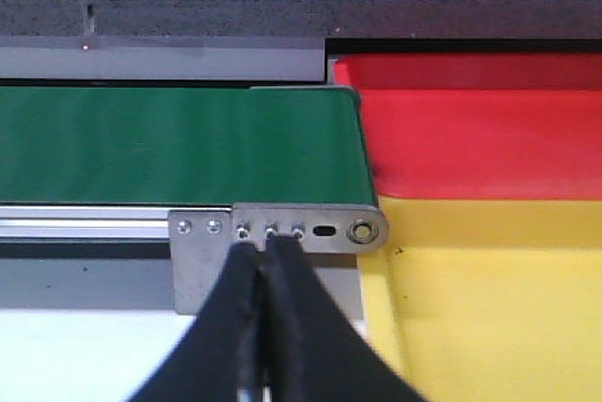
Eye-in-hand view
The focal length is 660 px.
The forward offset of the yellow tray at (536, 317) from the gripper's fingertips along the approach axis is 0.201 metres.
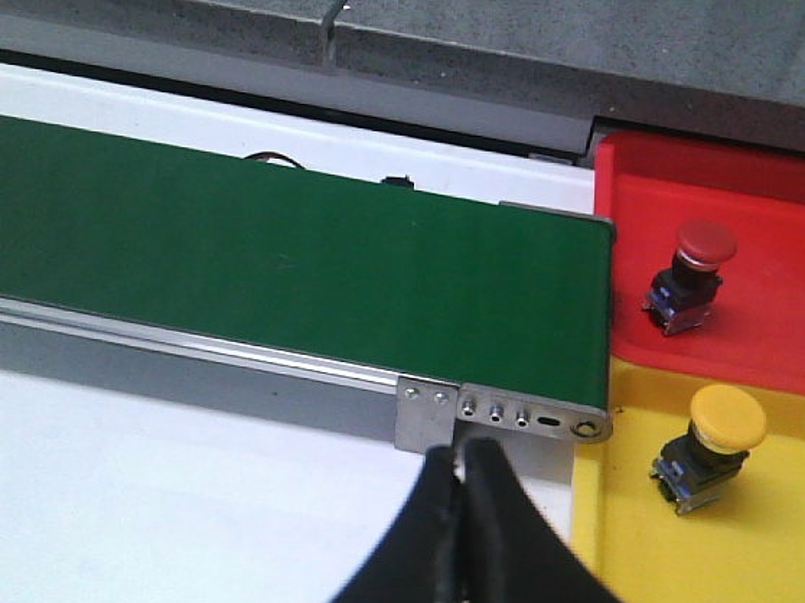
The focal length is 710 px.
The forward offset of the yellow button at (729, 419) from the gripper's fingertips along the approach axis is 0.216 metres.
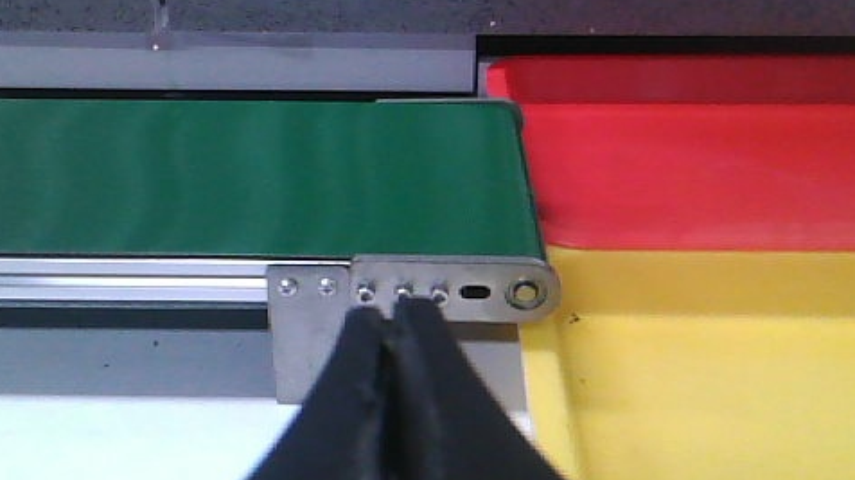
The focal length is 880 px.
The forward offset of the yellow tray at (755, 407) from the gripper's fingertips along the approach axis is 0.200 metres.
